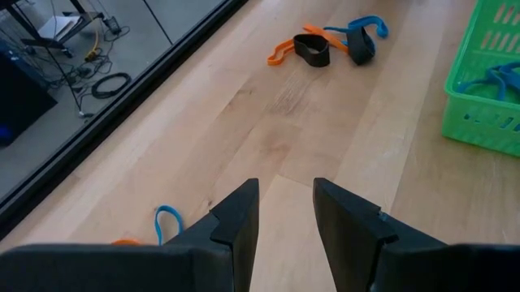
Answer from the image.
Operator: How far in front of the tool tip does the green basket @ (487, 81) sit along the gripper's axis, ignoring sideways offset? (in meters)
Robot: about 0.148 m
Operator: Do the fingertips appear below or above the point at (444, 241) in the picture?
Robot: above
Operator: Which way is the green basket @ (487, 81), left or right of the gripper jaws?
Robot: right
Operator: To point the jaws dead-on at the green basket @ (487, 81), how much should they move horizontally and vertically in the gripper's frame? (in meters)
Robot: 0.195 m right, 0.032 m up
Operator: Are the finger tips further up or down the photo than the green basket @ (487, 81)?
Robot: down
